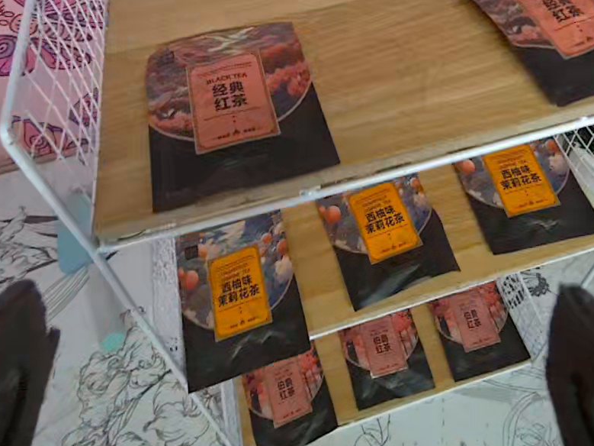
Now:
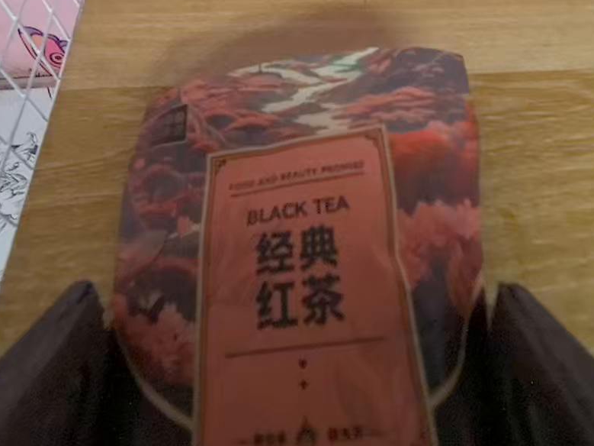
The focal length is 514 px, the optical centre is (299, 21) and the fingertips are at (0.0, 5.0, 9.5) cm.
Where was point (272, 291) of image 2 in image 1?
[220, 100]
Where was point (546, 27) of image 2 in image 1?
out of view
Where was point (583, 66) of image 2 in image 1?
[350, 0]
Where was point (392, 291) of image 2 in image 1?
[264, 95]
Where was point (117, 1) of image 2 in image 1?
[127, 14]
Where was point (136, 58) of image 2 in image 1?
[142, 36]
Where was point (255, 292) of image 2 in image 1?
[213, 101]
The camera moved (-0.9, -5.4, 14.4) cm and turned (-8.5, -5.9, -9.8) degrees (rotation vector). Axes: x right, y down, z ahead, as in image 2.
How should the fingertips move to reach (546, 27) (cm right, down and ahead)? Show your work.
Same point in image 1: out of view, so can't triangulate
Estimated depth: about 13.2 cm
Right of the camera = (x - centre x) * depth / focal length = (546 - 299) * 13.2 / 514 = 6.3 cm
Down from the camera = (y - centre y) * depth / focal length = (27 - 21) * 13.2 / 514 = 0.2 cm
Offset = (right, down, depth) - fingertips = (6.3, 0.2, 13.2) - (0.0, 5.0, 9.5) = (6.3, -4.8, 3.7) cm
Between the fingers? no
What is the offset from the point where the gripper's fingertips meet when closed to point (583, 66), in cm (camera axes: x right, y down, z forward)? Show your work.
Same point in image 1: (350, 0)
Lens distortion: small
Corrected for the turn = (350, 0) rotated by (8.5, 5.9, 9.8) degrees = (415, -64)
Parallax in x = 415 - 583 = -168 px
Pixels from centre = 415 - 299 = 116 px
Depth = (focal length * move right - pixels from centre * move ahead) / parallax = (514 * (-0.9) - 116 * 14.4) / (-168) = (-462.6 - 1670.4) / (-168) = -2133 / (-168) = 12.7 cm
Right of the camera = (x - centre x) * depth / focal length = (583 - 299) * 12.7 / 514 = 7.0 cm
Down from the camera = (y - centre y) * depth / focal length = (66 - 21) * 12.7 / 514 = 1.1 cm
Offset = (right, down, depth) - fingertips = (7.0, 1.1, 12.7) - (0.0, 5.0, 9.5) = (7.0, -3.9, 3.2) cm
Between the fingers? no
